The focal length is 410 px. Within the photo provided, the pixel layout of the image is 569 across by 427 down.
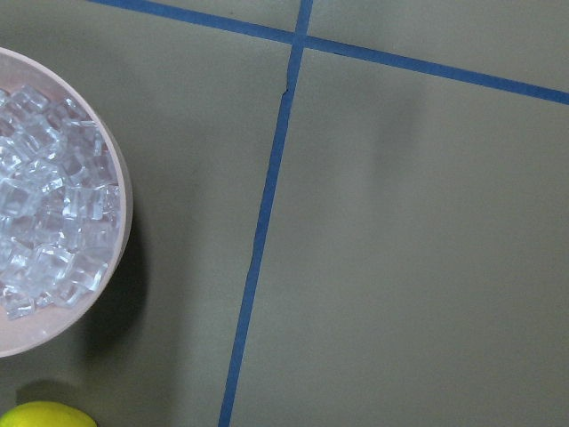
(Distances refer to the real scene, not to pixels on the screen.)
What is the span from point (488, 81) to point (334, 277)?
220mm

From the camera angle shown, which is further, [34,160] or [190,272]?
[190,272]

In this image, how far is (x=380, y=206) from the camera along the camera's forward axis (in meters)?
0.366

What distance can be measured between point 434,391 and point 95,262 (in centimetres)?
31.7

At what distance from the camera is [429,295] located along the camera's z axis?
0.375m

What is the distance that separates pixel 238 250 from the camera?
1.193ft

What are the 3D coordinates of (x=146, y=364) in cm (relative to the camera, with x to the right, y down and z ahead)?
(-12.5, 13.6, 36.8)

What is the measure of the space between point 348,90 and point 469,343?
0.841ft

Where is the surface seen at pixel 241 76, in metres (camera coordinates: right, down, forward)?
(-0.038, -0.116, 0.351)

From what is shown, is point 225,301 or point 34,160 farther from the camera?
point 225,301

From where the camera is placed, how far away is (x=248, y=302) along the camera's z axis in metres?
0.368

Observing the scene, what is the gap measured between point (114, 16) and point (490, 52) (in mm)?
323

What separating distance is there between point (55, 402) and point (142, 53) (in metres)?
0.311

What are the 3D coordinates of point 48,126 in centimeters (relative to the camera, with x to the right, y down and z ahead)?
(-17.2, -6.2, 29.8)

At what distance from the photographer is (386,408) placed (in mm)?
382

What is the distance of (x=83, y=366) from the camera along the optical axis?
0.365 metres

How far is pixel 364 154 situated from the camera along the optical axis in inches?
14.23

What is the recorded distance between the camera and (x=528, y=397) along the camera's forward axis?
38.7 centimetres

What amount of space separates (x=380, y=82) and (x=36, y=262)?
12.16 inches

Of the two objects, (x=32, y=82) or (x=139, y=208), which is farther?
(x=139, y=208)

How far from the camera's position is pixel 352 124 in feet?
1.177
